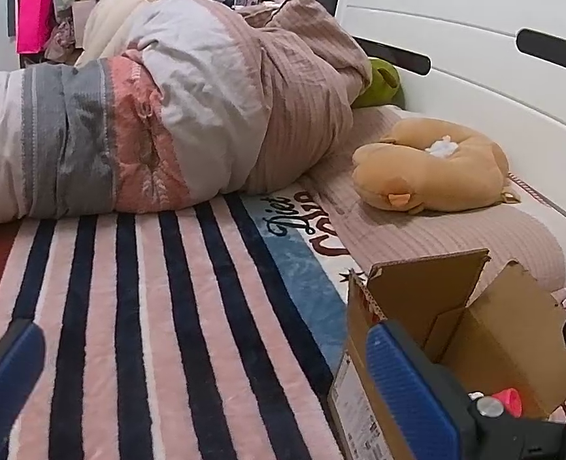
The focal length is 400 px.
Prompt: Distance, point (158, 57) to point (400, 17) in centimetres?
Response: 84.8

Prompt: how far is it point (91, 212) to point (459, 74)
[centimetres]
Response: 90.3

Prompt: In this photo, does point (158, 57) lie less than 100 cm from the point the shot was taken from? Write 1 for yes and 0 for no.
Response: 1

Prompt: From this vantage point, how far off is point (35, 59) in centimetres?
Response: 211.2

